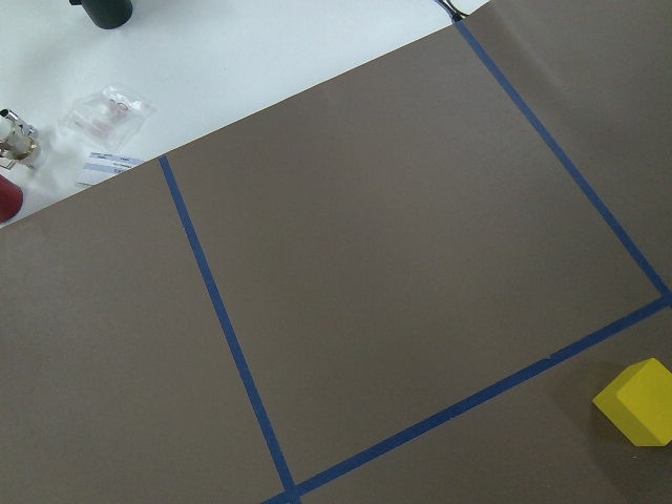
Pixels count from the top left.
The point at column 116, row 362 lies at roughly 50 centimetres from the camera.
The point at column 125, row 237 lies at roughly 55 centimetres from the camera.
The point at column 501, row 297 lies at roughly 48 centimetres from the camera.
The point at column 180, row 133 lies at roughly 69 centimetres from the camera.
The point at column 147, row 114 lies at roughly 70 centimetres from the camera.
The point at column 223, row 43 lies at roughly 73 centimetres from the camera.
